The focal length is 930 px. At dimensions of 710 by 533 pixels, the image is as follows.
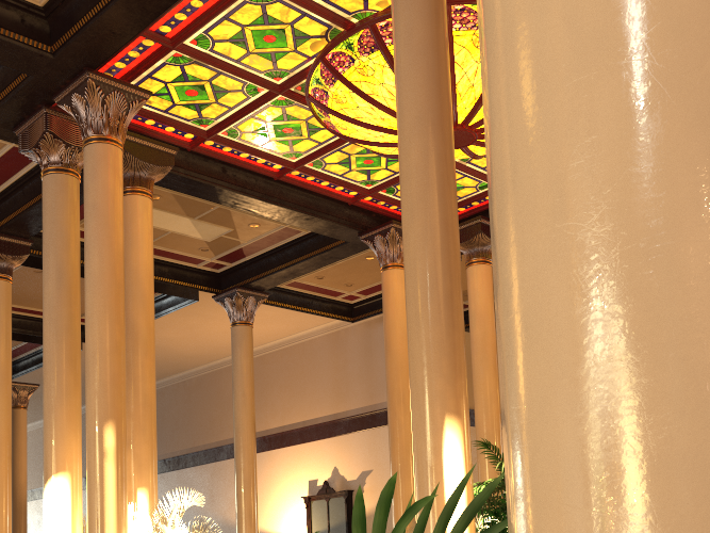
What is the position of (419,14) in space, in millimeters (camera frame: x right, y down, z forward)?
(384, -1508, 6146)

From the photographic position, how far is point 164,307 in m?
16.3

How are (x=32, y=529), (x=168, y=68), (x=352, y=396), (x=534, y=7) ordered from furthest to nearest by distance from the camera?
1. (x=32, y=529)
2. (x=352, y=396)
3. (x=168, y=68)
4. (x=534, y=7)

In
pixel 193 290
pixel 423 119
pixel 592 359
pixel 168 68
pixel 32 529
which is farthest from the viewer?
pixel 32 529

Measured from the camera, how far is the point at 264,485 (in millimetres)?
19475

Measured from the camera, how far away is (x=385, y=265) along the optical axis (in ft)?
42.0

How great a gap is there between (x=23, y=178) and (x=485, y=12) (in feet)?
37.9

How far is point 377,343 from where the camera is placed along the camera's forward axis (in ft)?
58.5

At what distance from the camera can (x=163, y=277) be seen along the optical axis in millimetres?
14690

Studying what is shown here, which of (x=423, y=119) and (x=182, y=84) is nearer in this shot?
(x=423, y=119)

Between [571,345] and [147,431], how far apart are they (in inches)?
358

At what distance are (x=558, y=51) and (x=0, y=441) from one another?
12181 mm

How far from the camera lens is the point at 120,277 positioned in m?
8.73

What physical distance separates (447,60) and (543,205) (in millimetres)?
5525

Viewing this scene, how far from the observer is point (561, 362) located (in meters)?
0.72

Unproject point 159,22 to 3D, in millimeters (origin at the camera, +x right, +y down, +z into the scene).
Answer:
(-1741, -2071, 8878)

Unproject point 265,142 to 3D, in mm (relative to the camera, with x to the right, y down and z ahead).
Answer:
(-1026, -1354, 11090)

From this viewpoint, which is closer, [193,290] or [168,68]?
[168,68]

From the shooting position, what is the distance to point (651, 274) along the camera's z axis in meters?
0.69

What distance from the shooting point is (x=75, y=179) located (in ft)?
31.8

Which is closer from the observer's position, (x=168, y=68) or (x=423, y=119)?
(x=423, y=119)

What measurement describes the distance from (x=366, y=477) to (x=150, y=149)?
29.7 feet

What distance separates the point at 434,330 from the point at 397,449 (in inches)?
267
